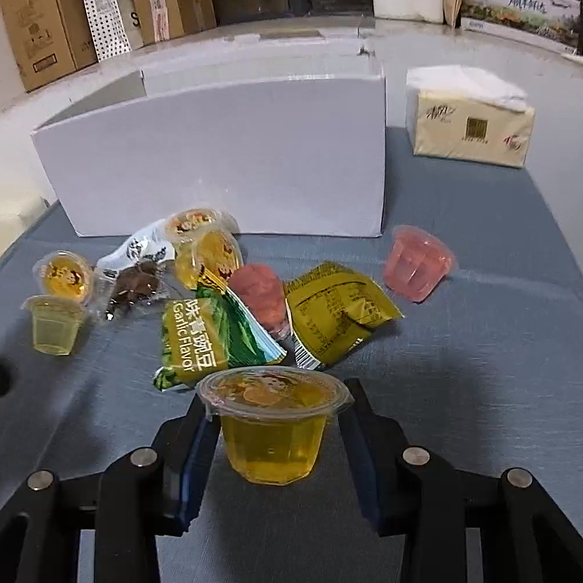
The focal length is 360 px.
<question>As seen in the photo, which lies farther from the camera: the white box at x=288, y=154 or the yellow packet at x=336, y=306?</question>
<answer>The white box</answer>
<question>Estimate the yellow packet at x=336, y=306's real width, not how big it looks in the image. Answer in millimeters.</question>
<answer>48mm</answer>
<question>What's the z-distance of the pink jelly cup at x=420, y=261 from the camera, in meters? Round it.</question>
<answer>0.19m</answer>
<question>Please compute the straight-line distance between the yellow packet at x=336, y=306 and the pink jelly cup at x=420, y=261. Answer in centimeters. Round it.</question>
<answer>7cm</answer>
